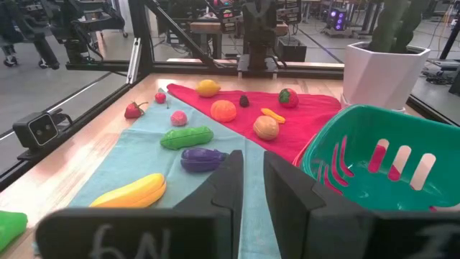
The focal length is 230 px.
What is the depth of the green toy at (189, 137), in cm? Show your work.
Actual size ≈ 8.9 cm
Endpoints: (160, 141), (213, 135)
Apparent size = √((213 − 160)² + (141 − 135)²) = 53 px
Depth = focal length × actual size ÷ apparent size = 230 × 8.9 ÷ 53 = 38.6 cm
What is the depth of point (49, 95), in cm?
265.1
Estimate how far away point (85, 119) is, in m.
0.482
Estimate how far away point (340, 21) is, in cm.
493.3
